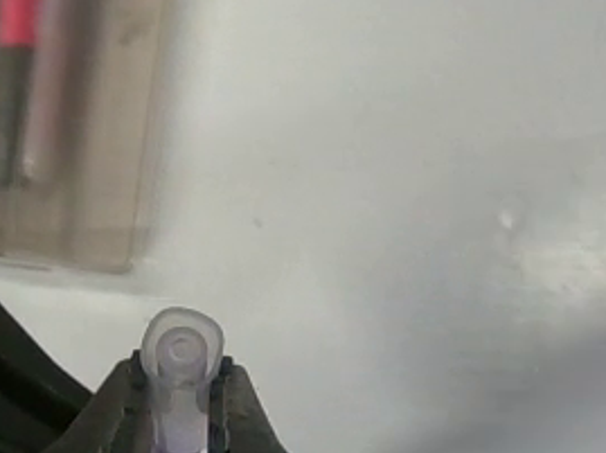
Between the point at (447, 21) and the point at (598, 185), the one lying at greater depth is the point at (447, 21).
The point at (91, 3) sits 45 cm from the camera.
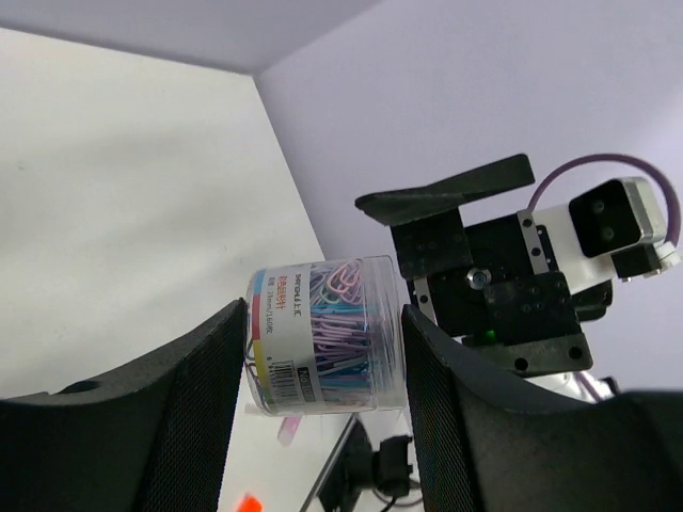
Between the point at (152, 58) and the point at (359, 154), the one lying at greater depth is the point at (359, 154).
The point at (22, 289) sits 37 cm from the camera.
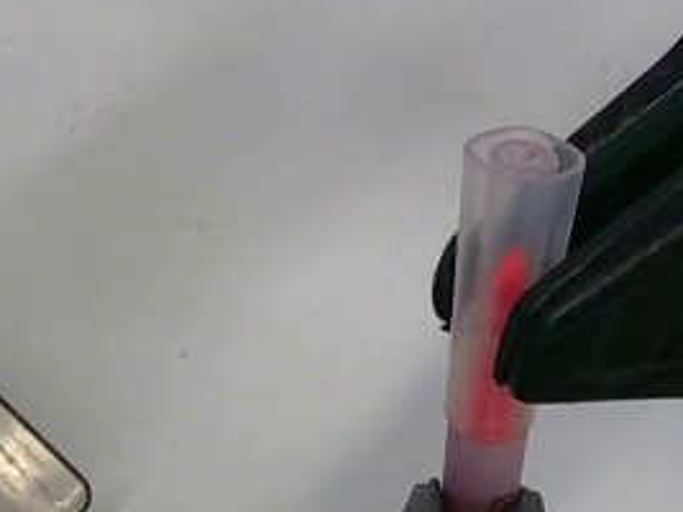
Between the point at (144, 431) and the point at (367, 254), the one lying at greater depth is the point at (367, 254).
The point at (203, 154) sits 49 cm from the camera.
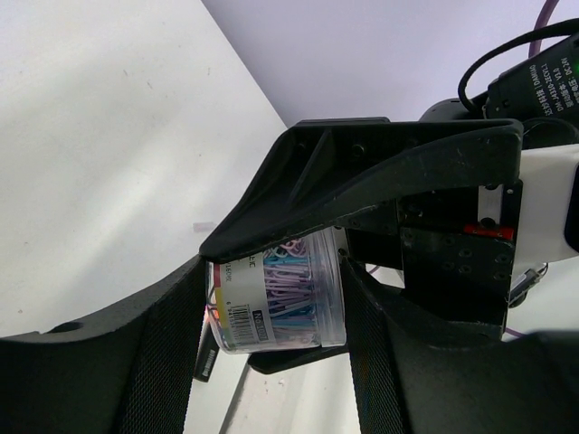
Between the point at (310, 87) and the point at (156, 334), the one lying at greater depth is the point at (310, 87).
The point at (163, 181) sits 49 cm from the camera.
